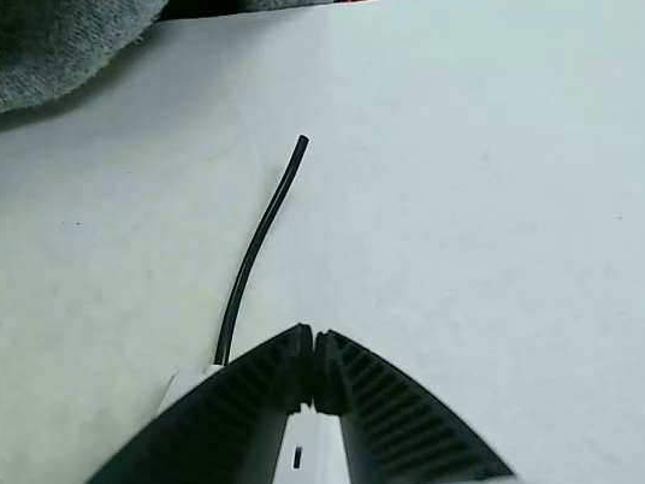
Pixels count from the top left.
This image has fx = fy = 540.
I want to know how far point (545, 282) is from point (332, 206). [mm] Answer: About 102 millimeters.
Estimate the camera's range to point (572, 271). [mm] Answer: About 242 millimeters.
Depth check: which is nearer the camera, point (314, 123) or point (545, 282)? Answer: Point (545, 282).
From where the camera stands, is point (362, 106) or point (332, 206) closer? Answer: Point (332, 206).
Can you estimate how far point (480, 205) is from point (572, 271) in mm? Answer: About 51 millimeters.
